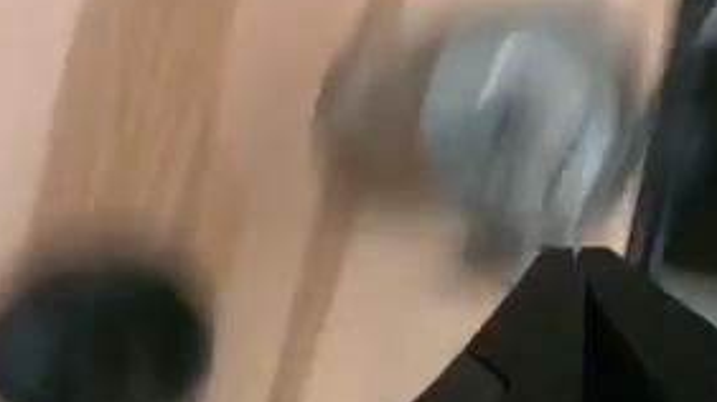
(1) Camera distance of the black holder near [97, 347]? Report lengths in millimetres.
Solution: 280 mm.
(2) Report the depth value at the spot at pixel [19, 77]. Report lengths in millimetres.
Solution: 270 mm.
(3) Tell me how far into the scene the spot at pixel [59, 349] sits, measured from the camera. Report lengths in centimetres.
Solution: 27.7 cm.
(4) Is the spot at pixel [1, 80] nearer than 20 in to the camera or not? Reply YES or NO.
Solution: YES.
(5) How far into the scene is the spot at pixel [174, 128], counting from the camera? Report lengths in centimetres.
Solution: 28.6 cm.
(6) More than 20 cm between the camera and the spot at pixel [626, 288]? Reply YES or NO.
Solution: NO.
